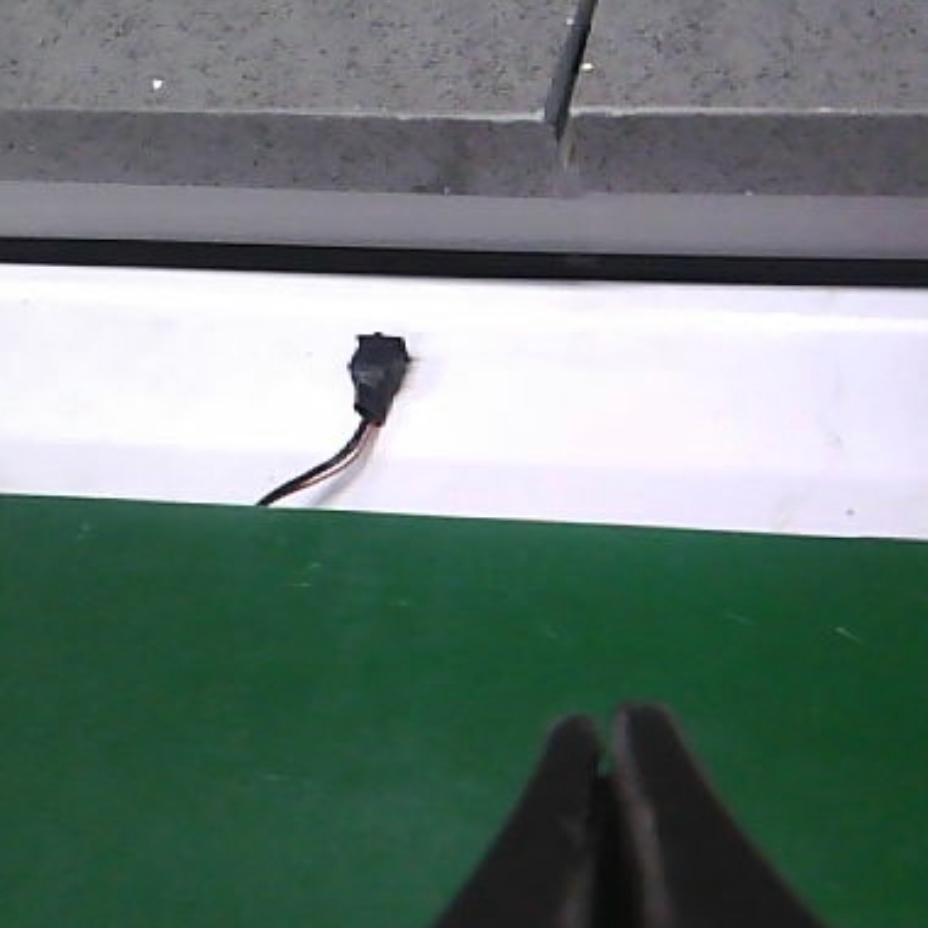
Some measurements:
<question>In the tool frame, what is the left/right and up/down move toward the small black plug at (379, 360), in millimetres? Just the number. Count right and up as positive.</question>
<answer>[-97, -59]</answer>
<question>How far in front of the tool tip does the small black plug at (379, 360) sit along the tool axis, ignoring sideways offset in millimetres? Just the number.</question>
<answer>392</answer>
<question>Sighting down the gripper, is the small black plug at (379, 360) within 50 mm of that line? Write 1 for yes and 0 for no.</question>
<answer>0</answer>
